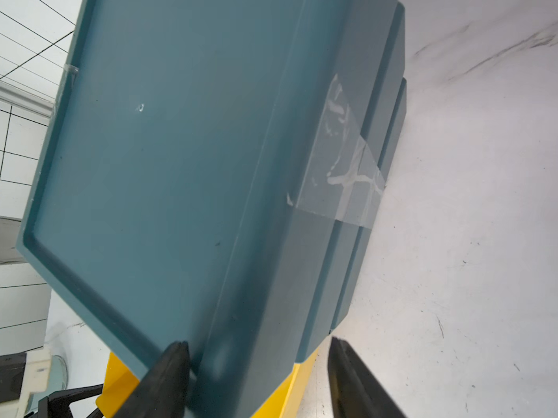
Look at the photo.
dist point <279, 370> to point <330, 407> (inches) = 8.3
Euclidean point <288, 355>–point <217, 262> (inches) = 2.2
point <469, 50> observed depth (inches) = 10.7
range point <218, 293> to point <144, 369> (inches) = 1.7
